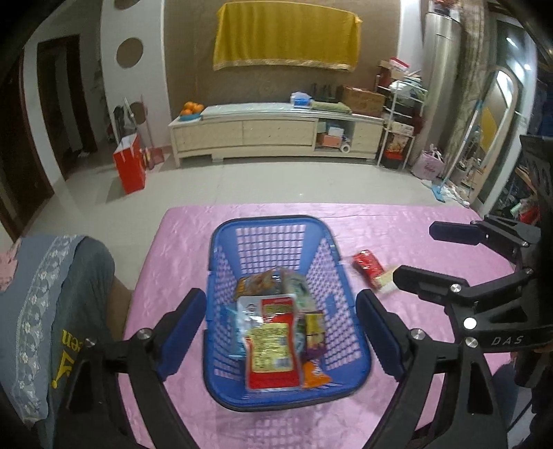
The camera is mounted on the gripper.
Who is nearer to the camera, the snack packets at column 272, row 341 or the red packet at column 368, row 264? The snack packets.
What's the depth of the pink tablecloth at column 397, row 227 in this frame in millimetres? 521 millimeters.
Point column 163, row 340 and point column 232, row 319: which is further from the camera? Point column 232, row 319.
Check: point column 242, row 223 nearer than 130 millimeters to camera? No.
